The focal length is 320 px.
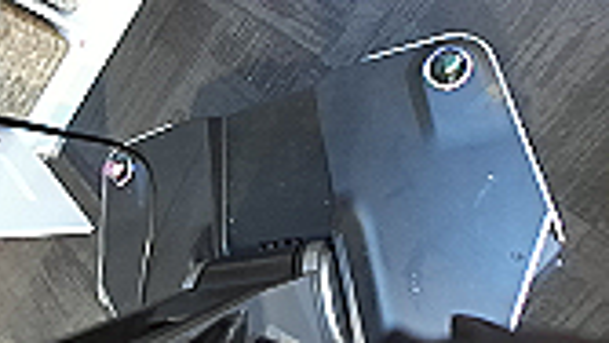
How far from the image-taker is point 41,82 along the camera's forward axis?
0.837 metres

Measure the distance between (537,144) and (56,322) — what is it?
1.294m

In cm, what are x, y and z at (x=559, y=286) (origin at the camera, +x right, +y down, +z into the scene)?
(46.5, 21.0, 58.9)

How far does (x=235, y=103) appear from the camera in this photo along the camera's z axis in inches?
31.77

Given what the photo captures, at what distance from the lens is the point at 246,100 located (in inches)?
31.46

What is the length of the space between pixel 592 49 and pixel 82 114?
1256 mm

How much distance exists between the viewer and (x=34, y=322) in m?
0.911

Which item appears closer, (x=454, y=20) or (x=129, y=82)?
(x=454, y=20)

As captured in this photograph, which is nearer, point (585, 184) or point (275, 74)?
point (585, 184)

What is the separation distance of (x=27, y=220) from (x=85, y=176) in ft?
0.784

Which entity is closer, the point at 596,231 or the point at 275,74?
the point at 596,231

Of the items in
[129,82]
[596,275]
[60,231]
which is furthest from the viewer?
[129,82]

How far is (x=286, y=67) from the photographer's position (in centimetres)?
77.6

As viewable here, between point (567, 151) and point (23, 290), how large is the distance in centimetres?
145.0

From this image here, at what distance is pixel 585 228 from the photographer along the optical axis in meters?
0.590

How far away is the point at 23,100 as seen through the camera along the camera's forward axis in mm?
832

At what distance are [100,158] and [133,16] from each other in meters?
0.426

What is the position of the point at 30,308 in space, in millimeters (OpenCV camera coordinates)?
(-826, 413, 922)

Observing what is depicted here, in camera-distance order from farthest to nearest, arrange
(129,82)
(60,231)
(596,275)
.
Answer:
(129,82) → (60,231) → (596,275)

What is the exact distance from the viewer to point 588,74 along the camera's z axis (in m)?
0.611

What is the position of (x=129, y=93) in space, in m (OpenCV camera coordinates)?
(-0.503, -0.225, 0.897)

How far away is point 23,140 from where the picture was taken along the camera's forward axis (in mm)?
880

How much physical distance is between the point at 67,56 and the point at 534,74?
44.25 inches
